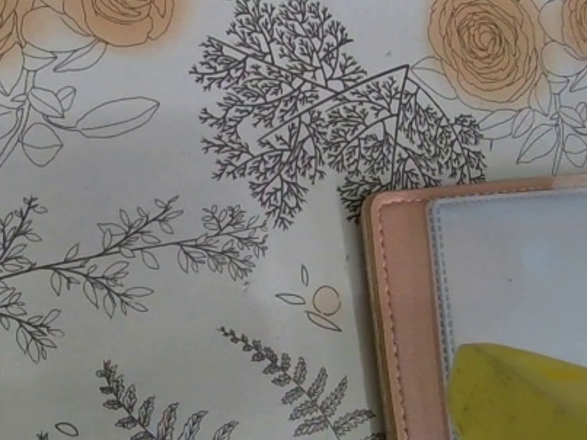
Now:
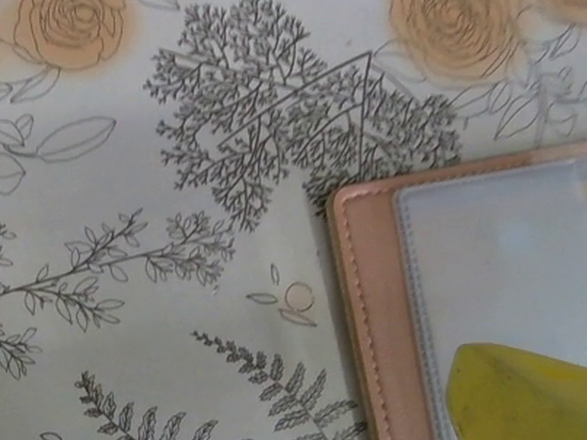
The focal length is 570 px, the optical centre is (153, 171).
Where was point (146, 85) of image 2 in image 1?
[192, 71]
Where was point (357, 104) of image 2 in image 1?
[393, 114]
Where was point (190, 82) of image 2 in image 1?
[235, 73]
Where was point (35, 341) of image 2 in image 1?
[58, 324]
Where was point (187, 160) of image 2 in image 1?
[227, 151]
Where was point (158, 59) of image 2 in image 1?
[205, 46]
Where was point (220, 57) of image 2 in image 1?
[266, 52]
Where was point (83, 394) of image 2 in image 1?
[104, 384]
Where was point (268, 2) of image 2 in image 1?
[315, 4]
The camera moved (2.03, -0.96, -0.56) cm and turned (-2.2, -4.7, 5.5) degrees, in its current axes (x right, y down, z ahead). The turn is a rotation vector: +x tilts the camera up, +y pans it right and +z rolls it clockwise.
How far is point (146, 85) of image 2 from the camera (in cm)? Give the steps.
Match in image 1: (192, 71)
Lens distortion: small
Without the rotation = (192, 71) rotated by (2.2, 4.7, -5.5) degrees = (229, 42)
Shift in x = 229 − 146 = 83 px
Pixels from centre = 229 − 153 = 76 px
Depth = (focal length × move right − pixels from centre × move ahead) ÷ shift = (570 × 2.03 − 76 × (-0.56)) ÷ 83 = (1157.1 − (-42.56)) ÷ 83 = 1199.66 ÷ 83 = 14.5 cm
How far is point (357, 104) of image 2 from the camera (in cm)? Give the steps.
Match in image 1: (393, 114)
Lens distortion: small
Without the rotation = (393, 114) rotated by (2.2, 4.7, -5.5) degrees = (444, 63)
Shift in x = 444 − 357 = 87 px
Pixels from centre = 444 − 153 = 291 px
Depth = (focal length × move right − pixels from centre × move ahead) ÷ shift = (570 × 2.03 − 291 × (-0.56)) ÷ 87 = (1157.1 − (-162.96)) ÷ 87 = 1320.06 ÷ 87 = 15.2 cm
